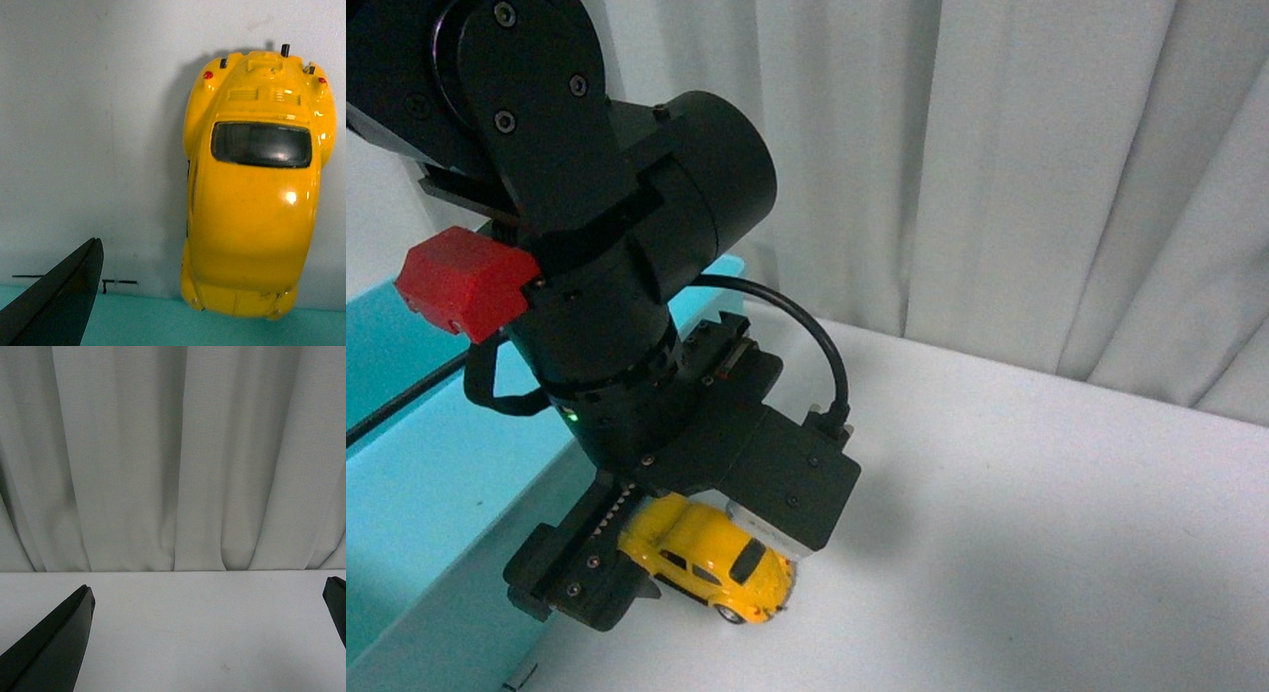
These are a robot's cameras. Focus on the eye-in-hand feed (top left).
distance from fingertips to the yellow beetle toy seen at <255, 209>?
2.7 centimeters
